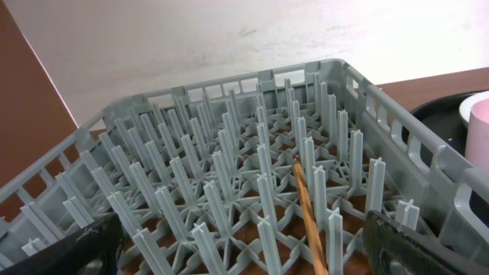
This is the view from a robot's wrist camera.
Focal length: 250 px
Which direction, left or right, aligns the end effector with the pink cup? Relative to my fingers, the pink cup is on my right.
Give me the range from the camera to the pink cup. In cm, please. From the lens, the pink cup is about 25.9 cm away.
